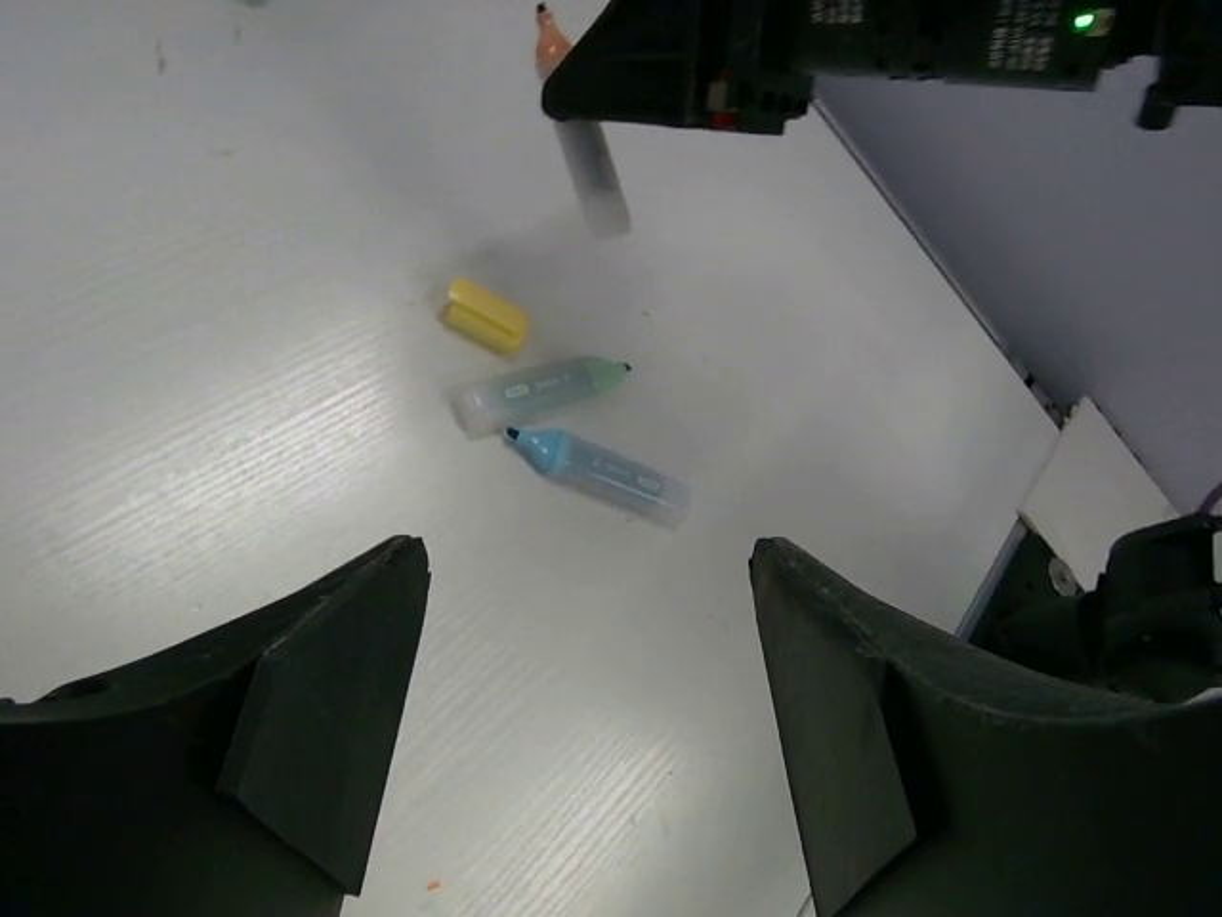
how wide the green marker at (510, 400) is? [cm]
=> 2.5 centimeters
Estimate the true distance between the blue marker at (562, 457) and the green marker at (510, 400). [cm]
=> 3.7 centimeters
